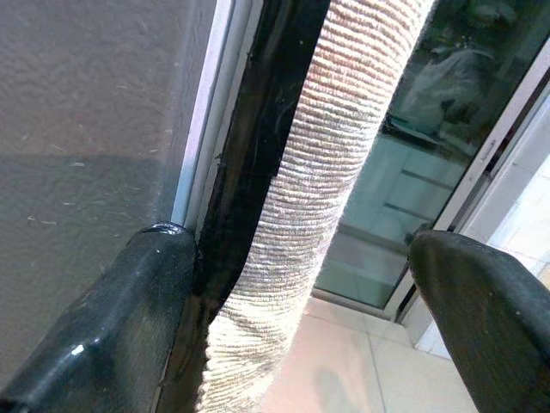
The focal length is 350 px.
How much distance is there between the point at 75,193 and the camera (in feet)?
0.298

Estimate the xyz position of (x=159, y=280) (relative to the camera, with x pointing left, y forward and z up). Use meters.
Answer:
(0.027, 0.080, -0.016)

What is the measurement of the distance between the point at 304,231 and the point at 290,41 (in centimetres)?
4.2

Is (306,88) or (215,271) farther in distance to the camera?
(215,271)

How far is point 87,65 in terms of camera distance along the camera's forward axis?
85mm

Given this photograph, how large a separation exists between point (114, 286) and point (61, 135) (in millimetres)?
45

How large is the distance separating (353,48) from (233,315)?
0.235ft

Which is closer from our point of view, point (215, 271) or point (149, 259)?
point (149, 259)

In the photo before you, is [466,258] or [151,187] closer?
[466,258]

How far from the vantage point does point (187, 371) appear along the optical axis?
0.096 m

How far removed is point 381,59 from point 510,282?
5.2 cm

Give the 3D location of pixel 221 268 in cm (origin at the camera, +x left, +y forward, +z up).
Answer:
(1.6, 9.9, -1.7)

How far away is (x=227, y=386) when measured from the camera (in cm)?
10.1

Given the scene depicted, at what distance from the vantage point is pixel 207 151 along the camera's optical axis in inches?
3.49

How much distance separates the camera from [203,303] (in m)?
0.100

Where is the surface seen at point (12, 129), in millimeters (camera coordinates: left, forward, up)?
(64, 84, 19)

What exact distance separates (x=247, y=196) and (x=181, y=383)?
0.184 ft

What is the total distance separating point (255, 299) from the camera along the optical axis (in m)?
0.093

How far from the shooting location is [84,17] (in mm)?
74

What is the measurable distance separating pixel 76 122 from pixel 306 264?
2.73 inches

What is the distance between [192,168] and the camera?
0.298ft
